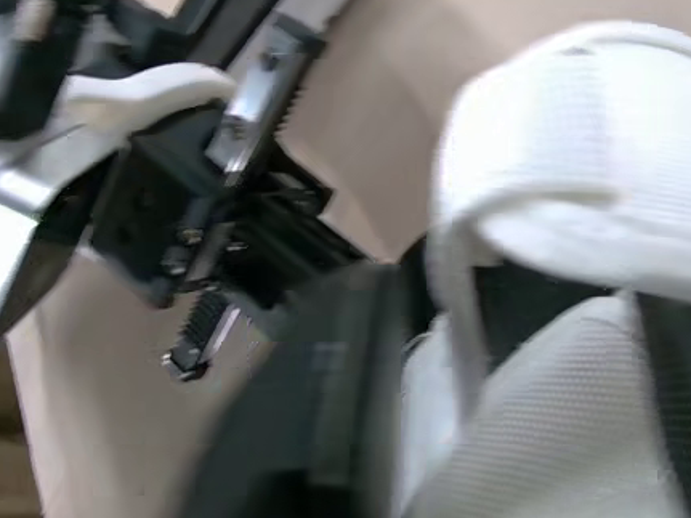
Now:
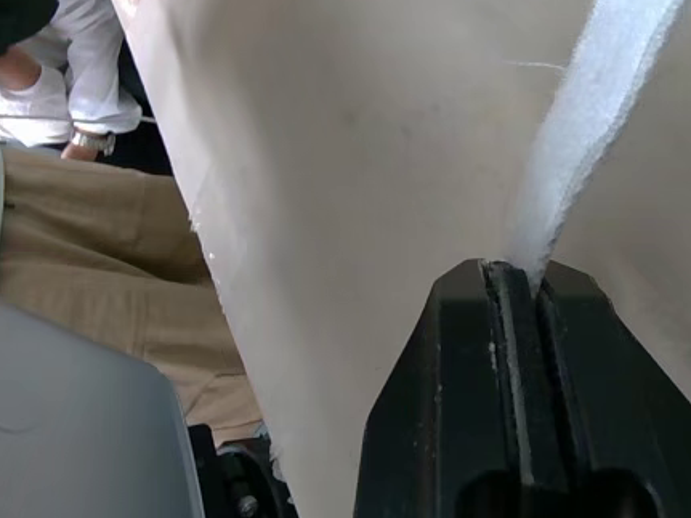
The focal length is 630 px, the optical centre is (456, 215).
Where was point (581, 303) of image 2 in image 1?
on the gripper
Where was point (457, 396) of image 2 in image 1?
on the gripper
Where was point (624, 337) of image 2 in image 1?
on the gripper
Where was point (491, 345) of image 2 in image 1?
on the gripper
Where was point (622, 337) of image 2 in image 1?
on the gripper
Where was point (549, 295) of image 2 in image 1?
on the gripper
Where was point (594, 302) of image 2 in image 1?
on the gripper
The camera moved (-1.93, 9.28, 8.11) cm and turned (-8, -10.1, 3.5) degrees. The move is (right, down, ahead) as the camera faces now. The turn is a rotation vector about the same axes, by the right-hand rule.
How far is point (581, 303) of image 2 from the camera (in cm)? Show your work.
Same point in image 1: it moves with the camera, so can't triangulate
Depth by eye: about 7.4 cm
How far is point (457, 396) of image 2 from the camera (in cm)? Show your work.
Same point in image 1: it moves with the camera, so can't triangulate
Depth by eye: about 6.2 cm
